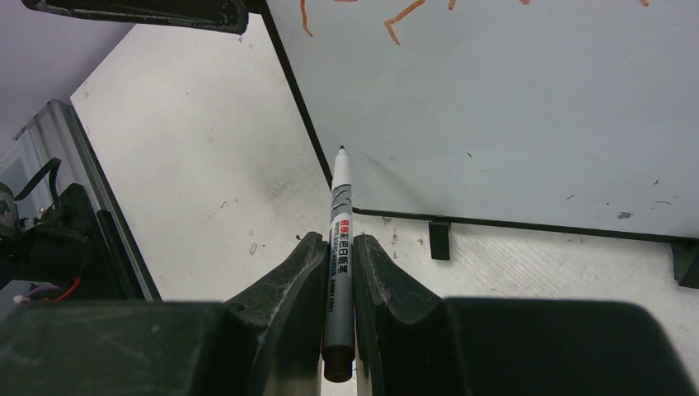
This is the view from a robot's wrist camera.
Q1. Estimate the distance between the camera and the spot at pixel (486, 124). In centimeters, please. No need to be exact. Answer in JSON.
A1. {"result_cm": 19}

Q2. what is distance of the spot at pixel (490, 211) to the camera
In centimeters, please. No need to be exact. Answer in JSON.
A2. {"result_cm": 23}

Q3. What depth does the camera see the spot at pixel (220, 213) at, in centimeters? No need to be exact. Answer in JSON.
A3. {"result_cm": 36}

